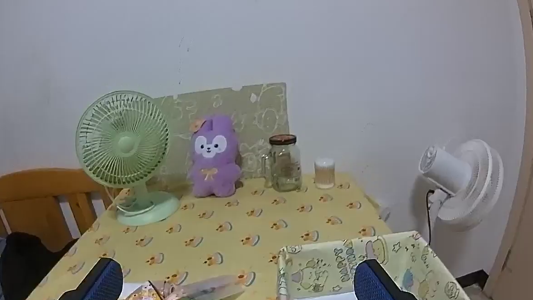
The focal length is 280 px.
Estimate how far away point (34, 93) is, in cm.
78.0
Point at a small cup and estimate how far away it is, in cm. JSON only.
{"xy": [324, 164], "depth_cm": 70.7}
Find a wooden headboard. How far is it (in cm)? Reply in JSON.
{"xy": [25, 195], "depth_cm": 89.5}
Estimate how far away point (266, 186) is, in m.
0.788
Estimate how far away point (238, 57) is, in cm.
73.7
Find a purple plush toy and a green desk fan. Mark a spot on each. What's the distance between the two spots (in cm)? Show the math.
Purple plush toy: at (215, 170), depth ≈ 73.7 cm
Green desk fan: at (121, 137), depth ≈ 54.0 cm
Difference in the image plane ≈ 19.1 cm
Depth difference = 73.7 - 54.0 = 19.7 cm
Straight-line distance = √(difference in the image plane² + depth difference²) = √(19.1² + 19.7²) = 27.4 cm
